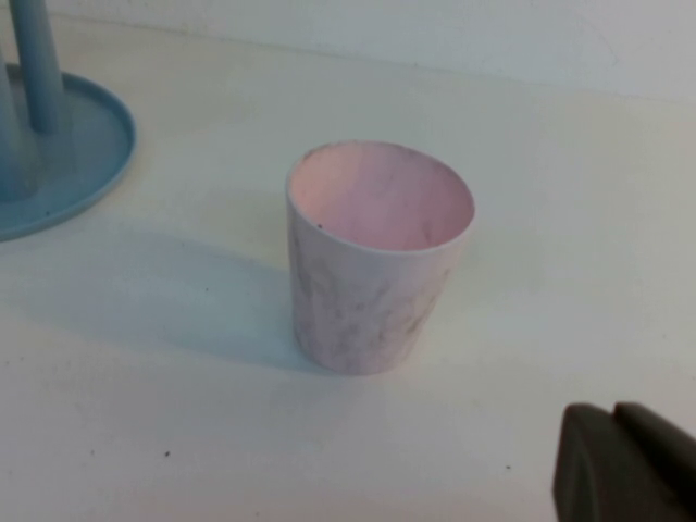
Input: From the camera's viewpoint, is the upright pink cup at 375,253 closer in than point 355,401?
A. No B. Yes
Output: B. Yes
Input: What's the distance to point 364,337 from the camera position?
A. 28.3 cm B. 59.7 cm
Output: A. 28.3 cm
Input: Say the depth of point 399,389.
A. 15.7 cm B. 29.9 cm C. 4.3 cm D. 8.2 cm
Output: B. 29.9 cm
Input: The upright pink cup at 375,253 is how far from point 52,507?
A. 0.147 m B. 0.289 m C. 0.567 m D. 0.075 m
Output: A. 0.147 m
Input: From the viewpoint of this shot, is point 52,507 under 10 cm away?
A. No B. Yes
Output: A. No
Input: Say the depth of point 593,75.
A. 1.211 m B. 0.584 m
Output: B. 0.584 m
